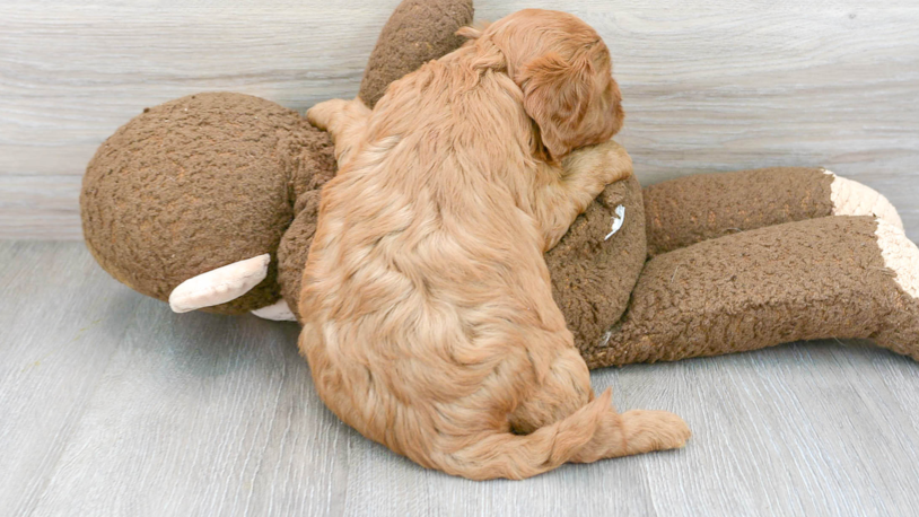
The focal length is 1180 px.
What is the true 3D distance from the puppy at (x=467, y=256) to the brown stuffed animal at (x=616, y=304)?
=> 143 mm
